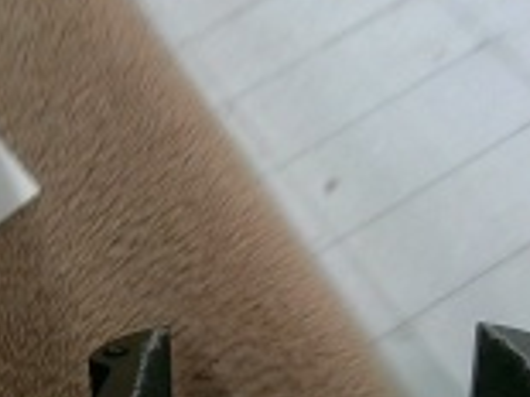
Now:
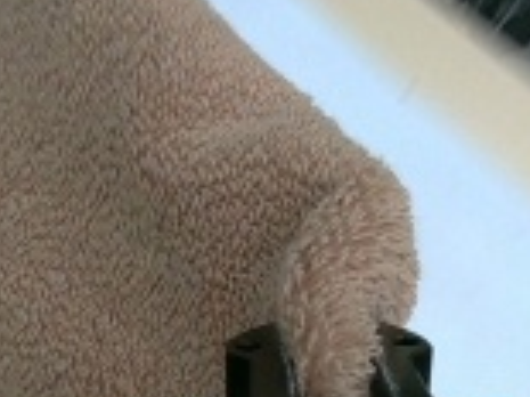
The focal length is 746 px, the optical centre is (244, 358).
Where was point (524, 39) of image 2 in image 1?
out of view
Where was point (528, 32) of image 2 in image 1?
out of view
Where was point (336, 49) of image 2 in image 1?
out of view
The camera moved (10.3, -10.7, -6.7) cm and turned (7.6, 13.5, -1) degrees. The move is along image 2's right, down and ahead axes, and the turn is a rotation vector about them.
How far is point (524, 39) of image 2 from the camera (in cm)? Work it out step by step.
In image 1: out of view, so can't triangulate
Estimated depth ≈ 137.7 cm
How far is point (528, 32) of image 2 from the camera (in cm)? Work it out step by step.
In image 1: out of view, so can't triangulate
Estimated depth ≈ 138.5 cm
